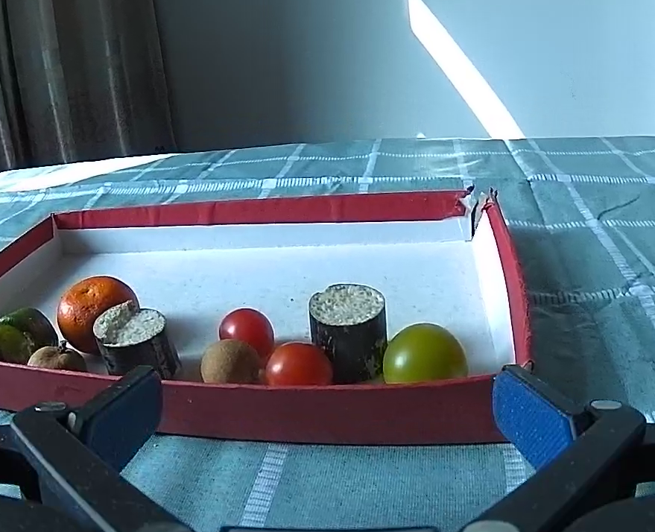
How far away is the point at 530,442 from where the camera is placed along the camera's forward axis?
0.106 metres

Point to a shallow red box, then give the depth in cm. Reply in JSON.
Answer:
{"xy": [304, 413], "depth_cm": 20.3}

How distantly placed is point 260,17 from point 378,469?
1196mm

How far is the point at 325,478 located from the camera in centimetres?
19.9

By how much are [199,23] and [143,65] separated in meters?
0.186

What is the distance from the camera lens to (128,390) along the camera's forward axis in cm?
10.9

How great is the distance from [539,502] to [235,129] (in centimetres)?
135.1

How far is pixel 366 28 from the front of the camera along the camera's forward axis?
3.647ft

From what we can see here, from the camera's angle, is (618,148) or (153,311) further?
(618,148)

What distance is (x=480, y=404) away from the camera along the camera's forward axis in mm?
193

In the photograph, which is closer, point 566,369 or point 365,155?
point 566,369

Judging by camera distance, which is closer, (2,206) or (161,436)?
(161,436)

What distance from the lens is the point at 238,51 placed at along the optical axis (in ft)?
4.097

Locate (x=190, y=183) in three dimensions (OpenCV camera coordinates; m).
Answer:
(-0.136, -0.081, 0.537)

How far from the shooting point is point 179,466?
208mm

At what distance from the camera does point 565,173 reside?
1.610 feet

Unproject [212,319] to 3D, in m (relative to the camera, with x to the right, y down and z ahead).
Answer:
(-0.064, 0.030, 0.307)

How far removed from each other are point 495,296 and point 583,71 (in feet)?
2.852
